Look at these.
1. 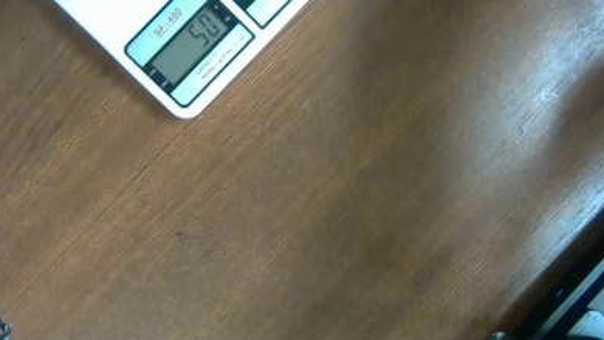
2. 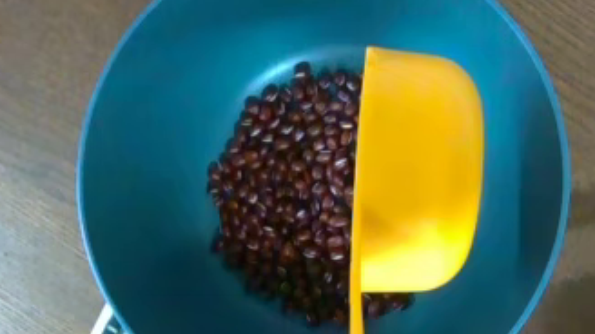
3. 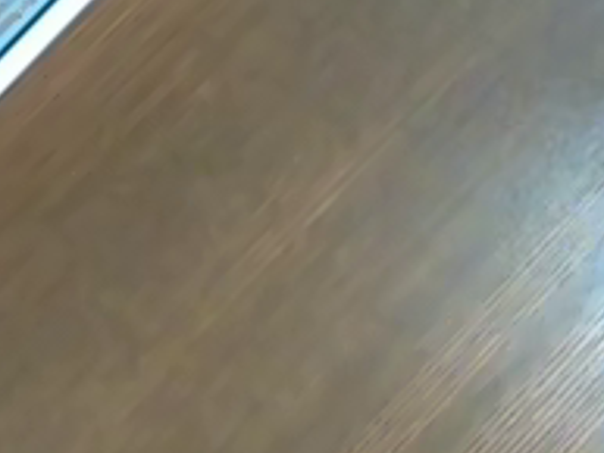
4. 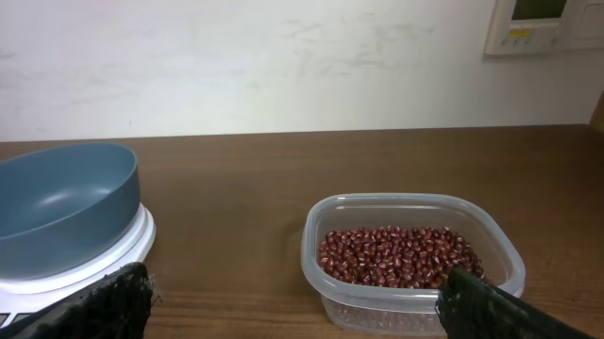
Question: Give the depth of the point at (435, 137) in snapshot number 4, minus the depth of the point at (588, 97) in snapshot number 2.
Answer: 30.2 cm

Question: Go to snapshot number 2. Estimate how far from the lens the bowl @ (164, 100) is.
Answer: about 24.4 cm

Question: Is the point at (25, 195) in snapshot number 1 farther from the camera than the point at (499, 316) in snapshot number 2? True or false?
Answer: true

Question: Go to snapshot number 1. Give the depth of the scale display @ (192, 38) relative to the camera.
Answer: about 32.2 cm

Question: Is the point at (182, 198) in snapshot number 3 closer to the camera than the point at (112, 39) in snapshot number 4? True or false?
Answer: true

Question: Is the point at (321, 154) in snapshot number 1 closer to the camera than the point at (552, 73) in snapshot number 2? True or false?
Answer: false

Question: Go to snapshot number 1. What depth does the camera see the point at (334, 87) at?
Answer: about 35.2 cm

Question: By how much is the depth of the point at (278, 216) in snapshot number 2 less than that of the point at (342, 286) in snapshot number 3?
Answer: 9.5 cm

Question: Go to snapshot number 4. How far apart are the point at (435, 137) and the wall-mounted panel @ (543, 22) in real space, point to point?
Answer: about 25.3 cm

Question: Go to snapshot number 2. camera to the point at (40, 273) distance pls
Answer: about 33.2 cm

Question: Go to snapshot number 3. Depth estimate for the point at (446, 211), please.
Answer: about 36.5 cm

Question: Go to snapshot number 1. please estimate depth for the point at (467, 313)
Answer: about 35.8 cm

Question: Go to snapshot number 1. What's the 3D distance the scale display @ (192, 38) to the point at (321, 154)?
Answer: about 11.5 cm

